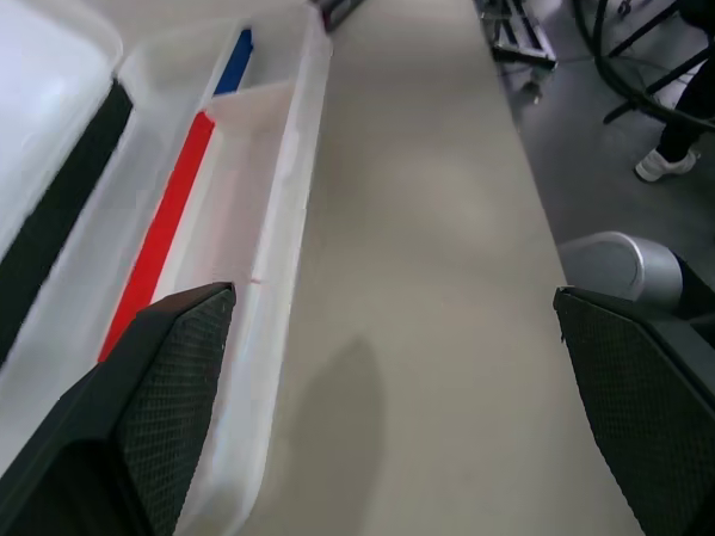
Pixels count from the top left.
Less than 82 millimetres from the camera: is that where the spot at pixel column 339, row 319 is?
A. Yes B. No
B
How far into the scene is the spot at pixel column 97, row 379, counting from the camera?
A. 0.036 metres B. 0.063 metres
B
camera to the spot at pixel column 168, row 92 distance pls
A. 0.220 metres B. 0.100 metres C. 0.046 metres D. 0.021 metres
A
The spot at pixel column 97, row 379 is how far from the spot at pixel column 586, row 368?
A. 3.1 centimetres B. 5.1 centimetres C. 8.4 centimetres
C
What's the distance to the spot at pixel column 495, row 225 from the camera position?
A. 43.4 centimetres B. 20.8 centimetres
B
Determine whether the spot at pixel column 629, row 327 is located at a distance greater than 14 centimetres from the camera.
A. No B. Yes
A
